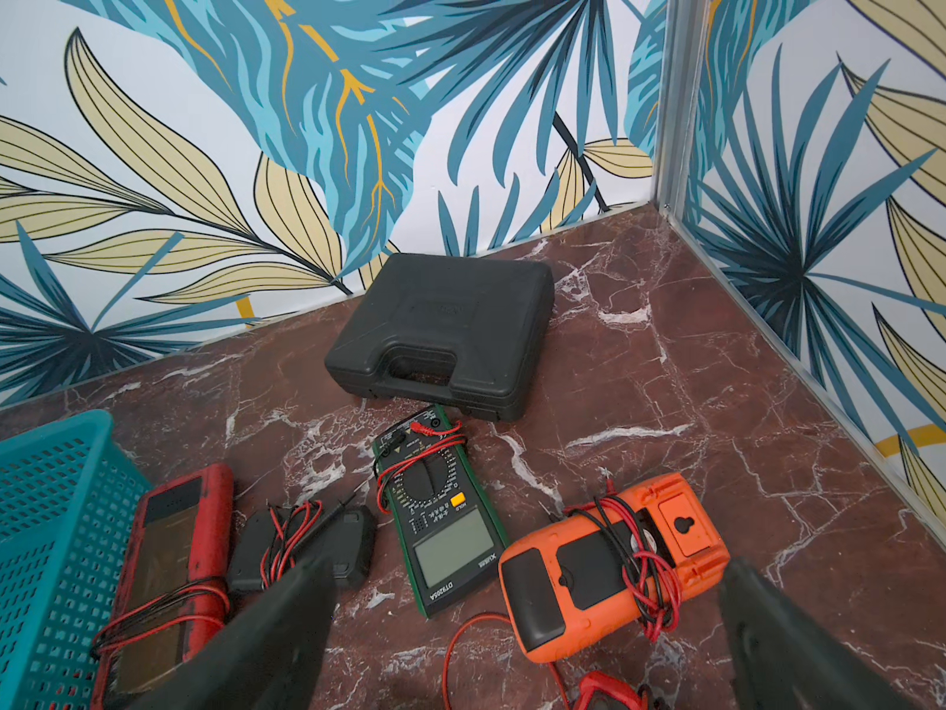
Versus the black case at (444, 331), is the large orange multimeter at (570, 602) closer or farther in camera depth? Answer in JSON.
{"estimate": "closer"}
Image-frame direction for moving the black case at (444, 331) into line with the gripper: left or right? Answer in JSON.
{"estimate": "right"}
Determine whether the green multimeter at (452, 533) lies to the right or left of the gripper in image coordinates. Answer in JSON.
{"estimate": "left"}
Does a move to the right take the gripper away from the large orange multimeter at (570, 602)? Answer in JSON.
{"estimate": false}
